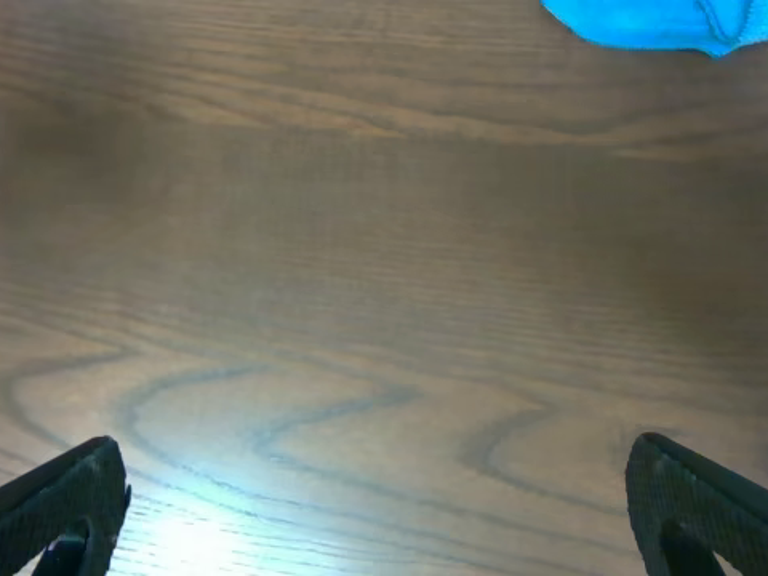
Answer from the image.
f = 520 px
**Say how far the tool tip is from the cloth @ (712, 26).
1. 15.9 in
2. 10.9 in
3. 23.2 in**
1

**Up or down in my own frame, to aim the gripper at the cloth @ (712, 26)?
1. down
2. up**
2

